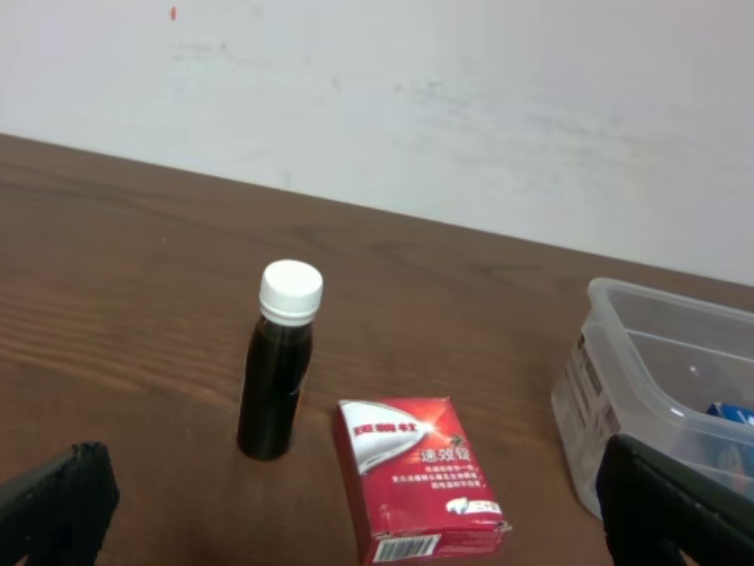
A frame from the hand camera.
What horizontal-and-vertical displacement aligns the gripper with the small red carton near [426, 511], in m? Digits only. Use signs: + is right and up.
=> [0.040, -0.133]
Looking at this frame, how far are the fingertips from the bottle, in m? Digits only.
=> 0.158
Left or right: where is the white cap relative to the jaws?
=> left
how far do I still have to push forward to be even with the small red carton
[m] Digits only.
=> 0.100
